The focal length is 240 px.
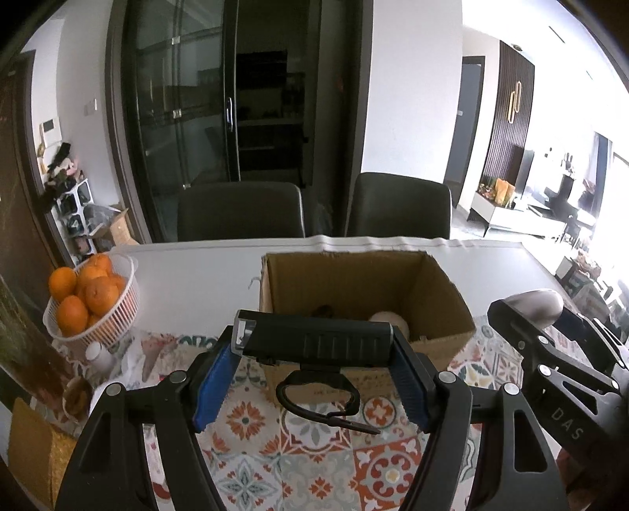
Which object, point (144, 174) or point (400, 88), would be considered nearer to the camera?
point (400, 88)

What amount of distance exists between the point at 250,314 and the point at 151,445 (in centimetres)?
27.2

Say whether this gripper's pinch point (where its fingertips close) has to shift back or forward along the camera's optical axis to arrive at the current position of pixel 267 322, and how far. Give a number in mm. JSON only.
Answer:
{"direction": "back", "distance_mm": 30}

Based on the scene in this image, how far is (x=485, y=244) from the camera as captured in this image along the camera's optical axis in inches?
25.43

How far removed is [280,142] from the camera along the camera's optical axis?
1.60m

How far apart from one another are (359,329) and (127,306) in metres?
0.44

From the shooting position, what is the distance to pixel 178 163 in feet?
4.17

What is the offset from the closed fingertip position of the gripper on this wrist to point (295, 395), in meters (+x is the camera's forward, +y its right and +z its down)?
(0.129, -0.020, 0.118)

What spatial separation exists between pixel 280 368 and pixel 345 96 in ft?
5.01

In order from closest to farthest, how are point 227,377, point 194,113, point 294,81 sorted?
point 227,377, point 194,113, point 294,81

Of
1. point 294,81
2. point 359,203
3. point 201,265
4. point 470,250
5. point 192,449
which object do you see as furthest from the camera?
point 294,81

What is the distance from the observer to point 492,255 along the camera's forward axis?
0.60 meters

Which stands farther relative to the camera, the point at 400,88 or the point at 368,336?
the point at 400,88

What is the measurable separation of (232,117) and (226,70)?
302 millimetres

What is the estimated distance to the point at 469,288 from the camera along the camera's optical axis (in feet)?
1.59

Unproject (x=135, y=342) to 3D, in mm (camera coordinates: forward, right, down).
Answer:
(246, -232, 99)

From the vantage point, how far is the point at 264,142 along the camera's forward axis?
1.59 meters

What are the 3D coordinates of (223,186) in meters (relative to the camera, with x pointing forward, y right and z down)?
(0.609, -0.244, -0.224)

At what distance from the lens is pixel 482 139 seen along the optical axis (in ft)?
6.36

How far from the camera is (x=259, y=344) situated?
9.6 cm

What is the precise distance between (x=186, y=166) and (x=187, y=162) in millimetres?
30

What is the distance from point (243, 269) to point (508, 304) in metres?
0.48

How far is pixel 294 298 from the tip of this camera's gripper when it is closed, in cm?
22.4

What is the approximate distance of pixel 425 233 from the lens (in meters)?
0.79

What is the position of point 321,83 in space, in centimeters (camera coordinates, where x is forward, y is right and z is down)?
(115.9, 5.8, -111.3)

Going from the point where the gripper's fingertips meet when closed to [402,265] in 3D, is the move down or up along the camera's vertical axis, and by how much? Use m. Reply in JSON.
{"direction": "up", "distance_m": 0.037}

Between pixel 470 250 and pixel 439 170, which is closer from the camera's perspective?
pixel 470 250
